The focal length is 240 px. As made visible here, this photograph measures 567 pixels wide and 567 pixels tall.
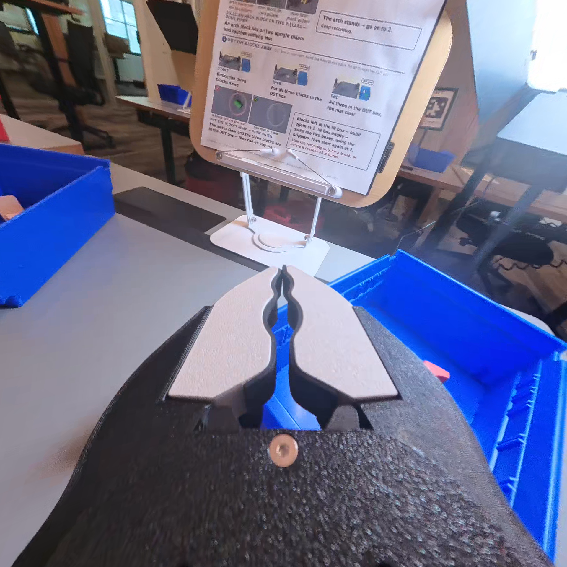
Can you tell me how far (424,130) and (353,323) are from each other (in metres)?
2.946

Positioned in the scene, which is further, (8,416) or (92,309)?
(92,309)

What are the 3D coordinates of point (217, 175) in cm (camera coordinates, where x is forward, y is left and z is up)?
(220.9, 61.0, 100.5)

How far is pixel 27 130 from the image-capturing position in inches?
27.53

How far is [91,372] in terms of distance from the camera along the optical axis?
0.828 feet

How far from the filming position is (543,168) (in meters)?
0.424

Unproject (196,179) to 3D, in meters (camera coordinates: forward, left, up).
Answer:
(2.102, 0.768, 0.922)

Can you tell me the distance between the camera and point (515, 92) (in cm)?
39.1

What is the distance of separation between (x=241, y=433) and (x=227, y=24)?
19.40 inches

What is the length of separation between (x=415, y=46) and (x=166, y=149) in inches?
98.64

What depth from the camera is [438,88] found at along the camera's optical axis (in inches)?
81.90

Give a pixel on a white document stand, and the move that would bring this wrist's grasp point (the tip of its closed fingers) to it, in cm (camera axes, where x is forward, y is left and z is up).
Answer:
(276, 242), offset (35.3, 1.5, 7.7)

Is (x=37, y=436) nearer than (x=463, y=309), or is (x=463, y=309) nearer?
(x=37, y=436)

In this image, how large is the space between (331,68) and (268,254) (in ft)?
0.959

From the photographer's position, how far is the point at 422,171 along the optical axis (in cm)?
139.5

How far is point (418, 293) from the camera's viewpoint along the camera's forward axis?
0.362 meters

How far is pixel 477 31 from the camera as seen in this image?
0.285 m

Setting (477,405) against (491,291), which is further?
(491,291)
